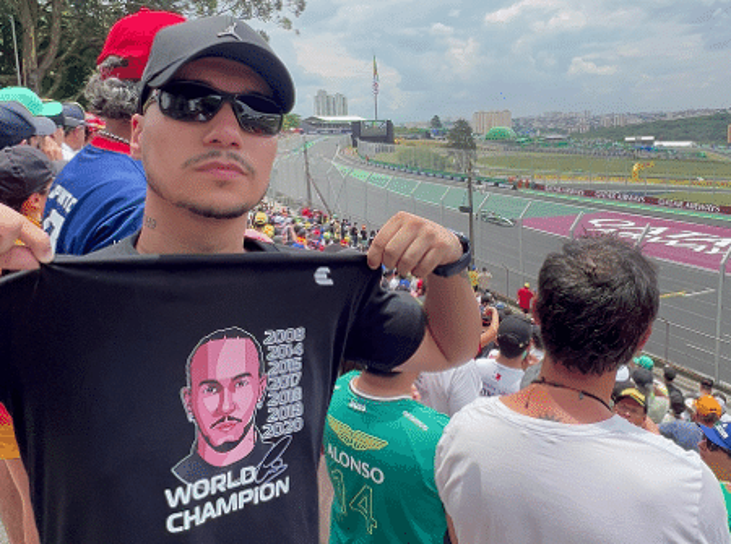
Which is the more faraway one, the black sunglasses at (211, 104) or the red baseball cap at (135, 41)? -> the red baseball cap
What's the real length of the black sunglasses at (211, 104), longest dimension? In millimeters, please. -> approximately 150 mm
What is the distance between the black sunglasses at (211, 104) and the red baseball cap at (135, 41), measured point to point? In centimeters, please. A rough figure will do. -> approximately 39 cm
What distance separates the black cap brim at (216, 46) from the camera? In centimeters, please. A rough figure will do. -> approximately 90 cm
